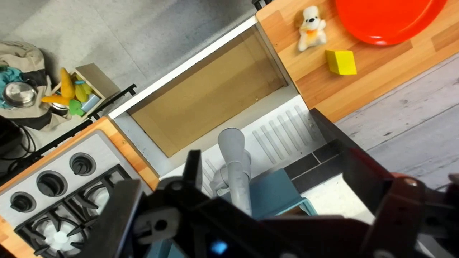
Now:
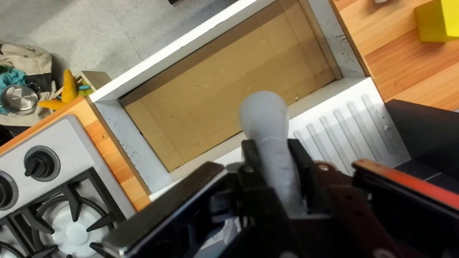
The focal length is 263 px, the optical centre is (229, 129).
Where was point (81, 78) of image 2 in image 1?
[75, 74]
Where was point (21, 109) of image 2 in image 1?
[22, 103]
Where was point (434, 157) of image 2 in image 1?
[333, 146]
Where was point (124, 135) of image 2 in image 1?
[135, 137]
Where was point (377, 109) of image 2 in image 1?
[304, 114]
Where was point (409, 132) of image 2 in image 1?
[322, 130]
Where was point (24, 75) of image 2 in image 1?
[20, 72]
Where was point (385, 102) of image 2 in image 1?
[309, 109]
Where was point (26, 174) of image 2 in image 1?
[75, 173]
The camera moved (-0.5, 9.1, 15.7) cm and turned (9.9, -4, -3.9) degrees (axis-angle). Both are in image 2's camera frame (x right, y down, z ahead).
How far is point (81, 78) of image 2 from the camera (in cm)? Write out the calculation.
Match in image 1: (75, 74)
Lens distortion: small
Without the rotation = (75, 74) rotated by (-9.9, 4, 3.9) degrees = (104, 112)
Parallax in y = 112 - 78 = 34 px
Pixels from centre = 112 - 129 = -17 px
Depth = (focal length * move down - pixels from centre * move ahead) / parallax = (263 * 9.1 - (-17) * 15.7) / 34 = (2393.3 - (-266.9)) / 34 = 2660.2 / 34 = 78.2 cm
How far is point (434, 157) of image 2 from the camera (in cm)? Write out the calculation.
Match in image 1: (333, 146)
Lens distortion: small
Without the rotation = (333, 146) rotated by (-9.9, 4, 3.9) degrees = (355, 202)
Parallax in x = 355 - 434 = -79 px
Pixels from centre = 355 - 229 = 126 px
Depth = (focal length * move right - pixels from centre * move ahead) / parallax = (263 * (-0.5) - 126 * 15.7) / (-79) = (-131.5 - 1978.2) / (-79) = -2109.7 / (-79) = 26.7 cm
